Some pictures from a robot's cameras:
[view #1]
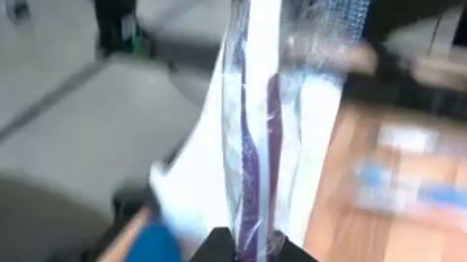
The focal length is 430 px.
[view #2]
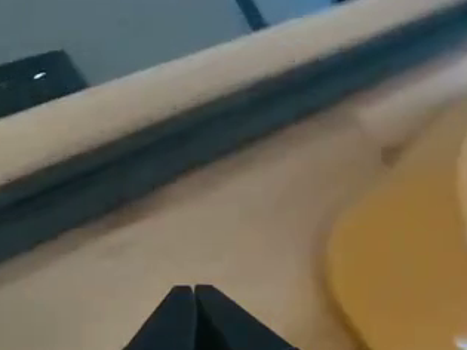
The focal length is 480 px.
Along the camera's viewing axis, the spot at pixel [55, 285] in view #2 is 15 centimeters out.
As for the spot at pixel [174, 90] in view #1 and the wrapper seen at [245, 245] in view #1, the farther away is the spot at pixel [174, 90] in view #1.
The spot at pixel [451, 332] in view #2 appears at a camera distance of 15 centimeters.
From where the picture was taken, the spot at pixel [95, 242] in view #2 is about 16 centimeters away.
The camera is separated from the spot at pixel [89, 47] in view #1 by 266 centimeters.
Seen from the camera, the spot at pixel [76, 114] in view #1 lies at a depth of 209 centimeters.
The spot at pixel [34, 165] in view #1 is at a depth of 179 centimeters.
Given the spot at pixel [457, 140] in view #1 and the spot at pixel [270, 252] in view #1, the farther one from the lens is the spot at pixel [457, 140] in view #1.
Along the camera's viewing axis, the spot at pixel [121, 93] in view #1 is 223 centimeters out.
